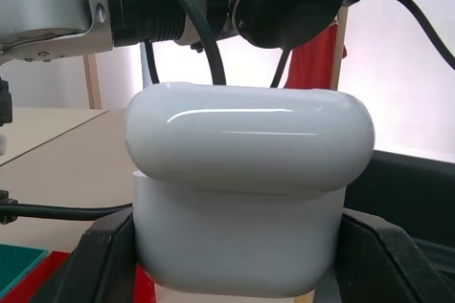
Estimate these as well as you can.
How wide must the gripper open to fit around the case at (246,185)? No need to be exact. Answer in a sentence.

Width-wise, the case at (246,185) comes in at 5 cm.

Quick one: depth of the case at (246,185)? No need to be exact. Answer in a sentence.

Looking through the camera, the case at (246,185) is about 8 cm away.

